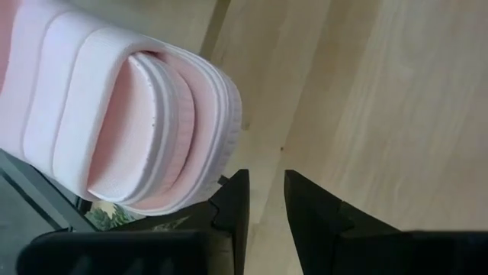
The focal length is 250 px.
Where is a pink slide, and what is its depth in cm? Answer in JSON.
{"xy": [120, 107], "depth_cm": 10.7}
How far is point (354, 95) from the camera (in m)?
0.241
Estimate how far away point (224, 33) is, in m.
0.315
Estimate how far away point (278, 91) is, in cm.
27.8
